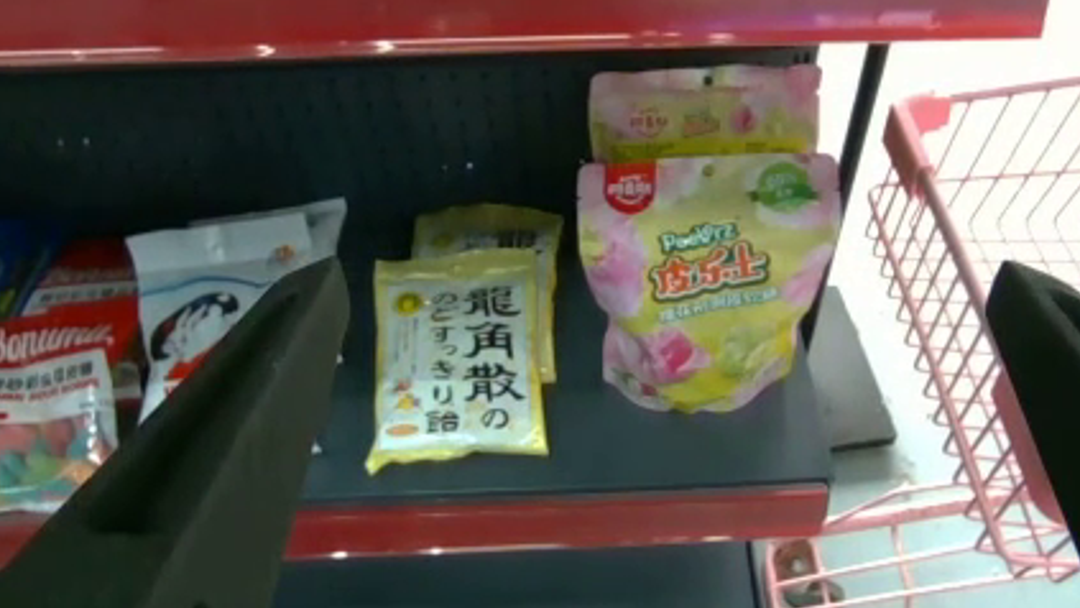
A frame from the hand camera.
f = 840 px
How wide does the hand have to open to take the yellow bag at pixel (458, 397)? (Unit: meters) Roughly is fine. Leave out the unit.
0.12
